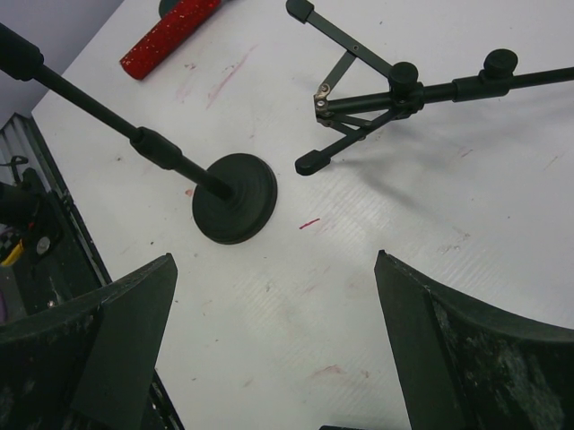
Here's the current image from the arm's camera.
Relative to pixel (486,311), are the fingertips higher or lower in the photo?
Higher.
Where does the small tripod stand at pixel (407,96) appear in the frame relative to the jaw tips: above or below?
Above.
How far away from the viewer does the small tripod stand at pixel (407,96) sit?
0.271 meters.
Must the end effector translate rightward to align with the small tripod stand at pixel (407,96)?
Yes.
